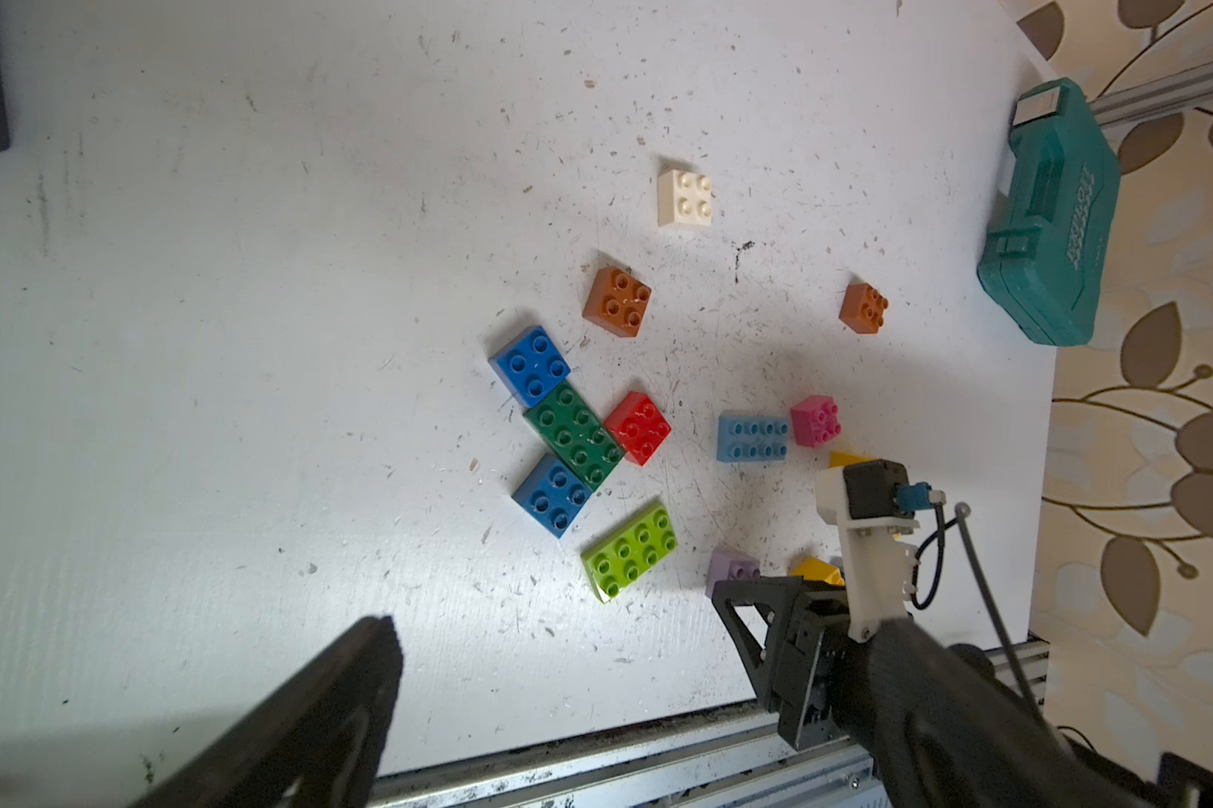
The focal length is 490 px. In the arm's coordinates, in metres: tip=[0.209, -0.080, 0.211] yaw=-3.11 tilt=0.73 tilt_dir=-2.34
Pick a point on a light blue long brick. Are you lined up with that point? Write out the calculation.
Light blue long brick: pixel (752, 436)
Going straight down, the gripper lands at: (436, 471)
Error right in the image ≈ 0.225 m
Error up in the image ≈ 0.003 m
Image right, in the arm's axes = (cos(yaw), sin(yaw)) = (cos(-3.11), sin(-3.11)) = (-1.000, -0.032)
Image up, in the arm's axes = (-sin(yaw), cos(yaw)) = (0.032, -1.000)
Move = error right · image right + error up · image up = 0.225 · (-1.000, -0.032) + 0.003 · (0.032, -1.000) = (-0.225, -0.010) m
New position = tip + move = (0.209, -0.080) + (-0.225, -0.010) = (-0.016, -0.090) m
Length of the move = √((-0.225)² + (-0.010)²) = 0.225 m
Lined up (within 0.02 m)? 0.225 ≥ 0.02, so no
